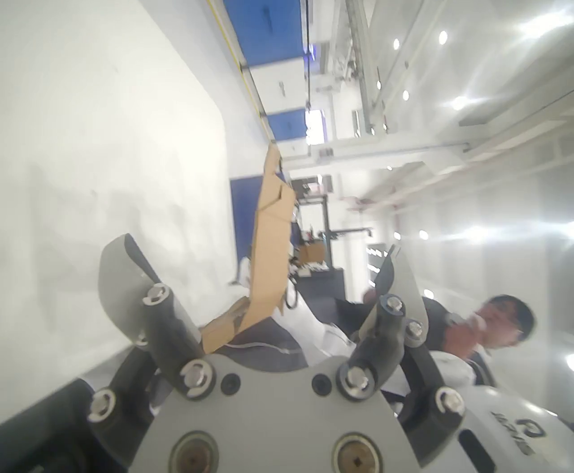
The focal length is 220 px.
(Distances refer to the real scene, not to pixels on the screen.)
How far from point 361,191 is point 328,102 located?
3.51m

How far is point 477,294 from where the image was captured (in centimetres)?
532.1

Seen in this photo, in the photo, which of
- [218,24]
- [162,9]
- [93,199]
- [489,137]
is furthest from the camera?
[489,137]

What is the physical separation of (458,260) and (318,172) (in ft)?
16.39

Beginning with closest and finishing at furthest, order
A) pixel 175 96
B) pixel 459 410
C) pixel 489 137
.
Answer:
1. pixel 459 410
2. pixel 175 96
3. pixel 489 137

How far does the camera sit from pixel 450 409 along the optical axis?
6.1cm

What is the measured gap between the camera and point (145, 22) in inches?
14.85

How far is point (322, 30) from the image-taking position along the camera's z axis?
225.98 inches

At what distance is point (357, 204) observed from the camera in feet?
29.37

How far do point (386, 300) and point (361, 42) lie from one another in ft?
26.80

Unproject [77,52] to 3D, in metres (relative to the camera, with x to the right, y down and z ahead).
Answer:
(-0.258, -0.237, 0.244)

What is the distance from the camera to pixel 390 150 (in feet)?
21.11

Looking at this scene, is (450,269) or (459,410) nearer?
(459,410)

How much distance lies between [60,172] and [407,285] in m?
0.34

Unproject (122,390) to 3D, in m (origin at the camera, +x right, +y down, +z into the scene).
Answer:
(-0.053, 0.053, 0.069)

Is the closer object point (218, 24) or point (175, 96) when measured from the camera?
point (175, 96)

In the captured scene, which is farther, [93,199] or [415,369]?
[93,199]

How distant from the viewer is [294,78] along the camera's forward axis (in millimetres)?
3840

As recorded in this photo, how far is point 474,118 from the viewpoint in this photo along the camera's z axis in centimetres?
528.9

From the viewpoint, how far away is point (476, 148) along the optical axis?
5454 mm

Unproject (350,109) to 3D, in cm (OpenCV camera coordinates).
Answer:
(244.3, -434.2, 716.8)

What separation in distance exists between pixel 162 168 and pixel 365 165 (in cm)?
762.1

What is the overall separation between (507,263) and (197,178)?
6948 mm
